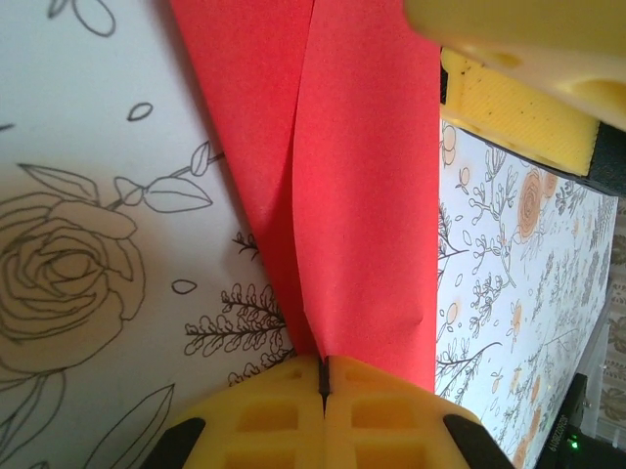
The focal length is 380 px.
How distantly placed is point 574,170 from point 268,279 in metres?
0.089

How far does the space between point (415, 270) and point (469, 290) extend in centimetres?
7.0

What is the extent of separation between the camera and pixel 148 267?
6.3 centimetres

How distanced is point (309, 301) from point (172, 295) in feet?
0.101

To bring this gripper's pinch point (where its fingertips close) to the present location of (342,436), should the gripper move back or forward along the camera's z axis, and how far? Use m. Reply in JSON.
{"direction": "back", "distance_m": 0.036}

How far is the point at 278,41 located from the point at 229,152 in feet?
0.073

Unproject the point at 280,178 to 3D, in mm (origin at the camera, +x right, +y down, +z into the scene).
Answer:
(-7, -11, 75)

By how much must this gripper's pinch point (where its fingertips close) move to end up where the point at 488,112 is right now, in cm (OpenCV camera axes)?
(4.5, -6.7, 0.9)

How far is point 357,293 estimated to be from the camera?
3.76 inches

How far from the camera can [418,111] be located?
9.6cm

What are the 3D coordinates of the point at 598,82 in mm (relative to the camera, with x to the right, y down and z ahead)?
(32, -17, 43)

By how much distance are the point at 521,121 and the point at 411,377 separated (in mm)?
80

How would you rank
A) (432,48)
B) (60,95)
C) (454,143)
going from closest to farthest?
(60,95) → (432,48) → (454,143)

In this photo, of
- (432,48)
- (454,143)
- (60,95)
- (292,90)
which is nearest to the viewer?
(60,95)

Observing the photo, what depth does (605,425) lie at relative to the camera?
0.653 metres

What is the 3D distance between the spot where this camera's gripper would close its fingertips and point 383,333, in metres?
0.021

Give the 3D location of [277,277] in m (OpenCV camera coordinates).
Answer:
(-0.008, 0.009, 0.081)

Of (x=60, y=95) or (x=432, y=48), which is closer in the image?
(x=60, y=95)

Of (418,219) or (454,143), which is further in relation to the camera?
(454,143)

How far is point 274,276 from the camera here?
0.081 m

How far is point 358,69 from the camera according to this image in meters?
0.082

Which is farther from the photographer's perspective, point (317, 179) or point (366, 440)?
point (317, 179)

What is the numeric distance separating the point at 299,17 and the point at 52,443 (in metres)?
0.082

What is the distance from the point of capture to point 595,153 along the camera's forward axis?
0.102m

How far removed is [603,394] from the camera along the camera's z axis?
0.637 meters

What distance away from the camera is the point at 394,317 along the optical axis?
10.6 centimetres

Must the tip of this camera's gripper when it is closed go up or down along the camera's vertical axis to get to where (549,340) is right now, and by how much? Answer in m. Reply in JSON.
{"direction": "down", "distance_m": 0.049}
